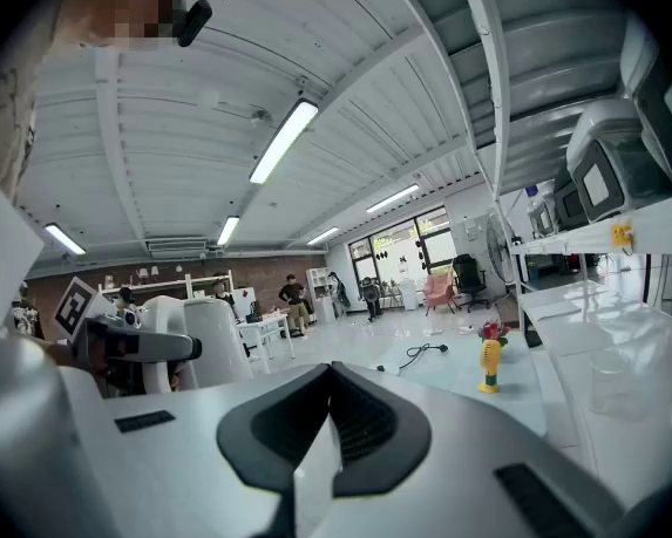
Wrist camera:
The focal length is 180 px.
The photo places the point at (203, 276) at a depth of 3.84 m.
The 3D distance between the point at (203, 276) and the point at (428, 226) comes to 6.05 m.
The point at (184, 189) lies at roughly 2.06 m from the camera.
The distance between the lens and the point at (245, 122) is 1.47 m.
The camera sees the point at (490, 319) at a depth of 2.28 m.
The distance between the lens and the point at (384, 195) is 3.95 m.
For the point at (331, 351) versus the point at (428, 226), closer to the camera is the point at (331, 351).
